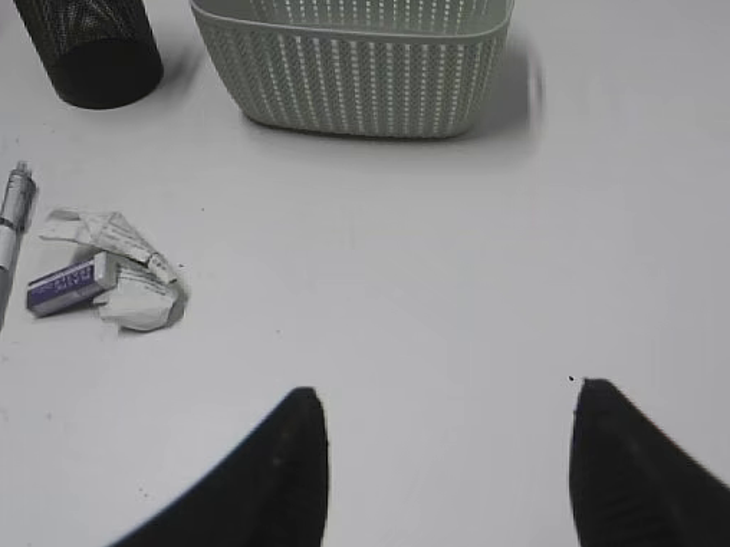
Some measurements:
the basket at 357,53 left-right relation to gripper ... left
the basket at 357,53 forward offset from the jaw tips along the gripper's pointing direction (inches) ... 14
